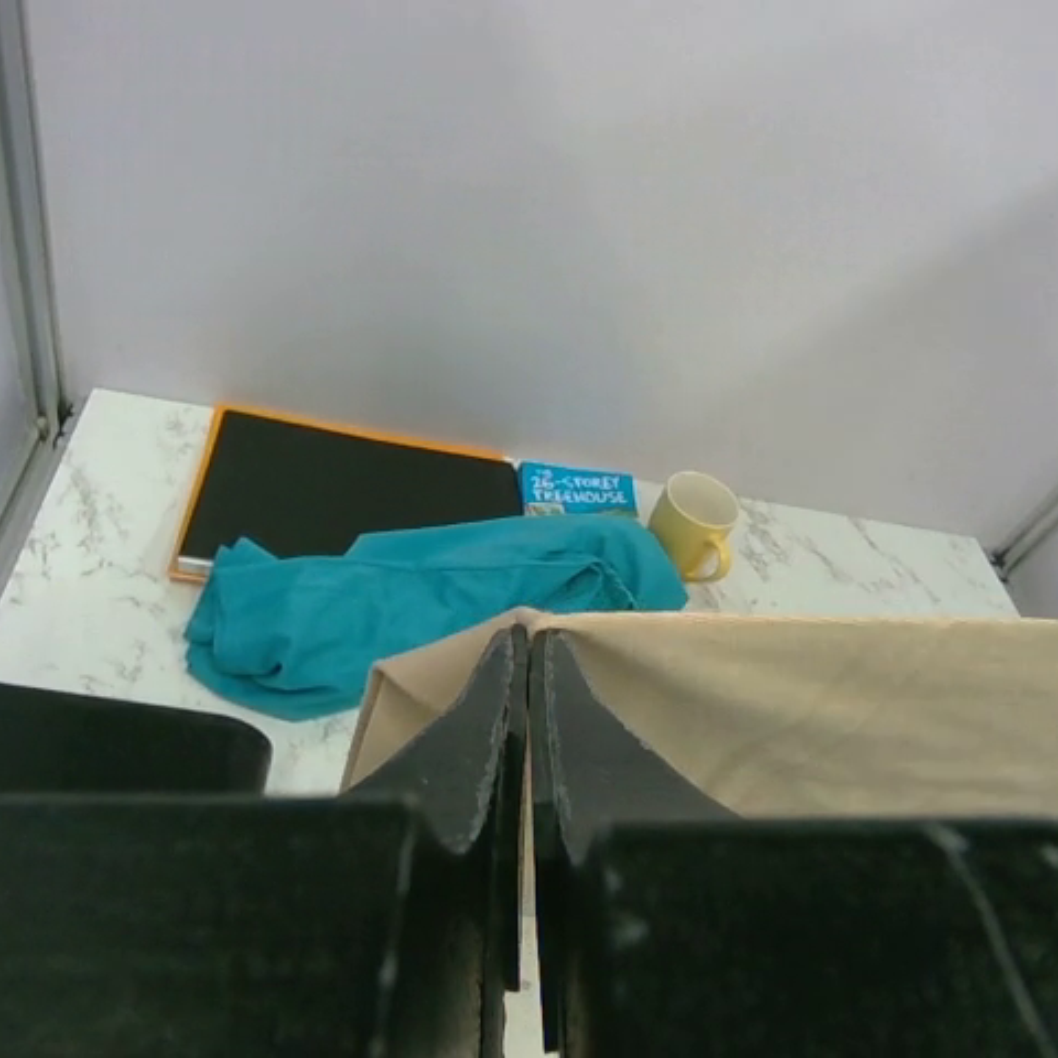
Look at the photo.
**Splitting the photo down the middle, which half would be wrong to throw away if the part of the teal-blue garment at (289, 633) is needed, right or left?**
left

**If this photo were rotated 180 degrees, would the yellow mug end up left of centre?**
yes

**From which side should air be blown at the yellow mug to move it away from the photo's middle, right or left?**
left

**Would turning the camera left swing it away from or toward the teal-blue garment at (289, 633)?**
toward

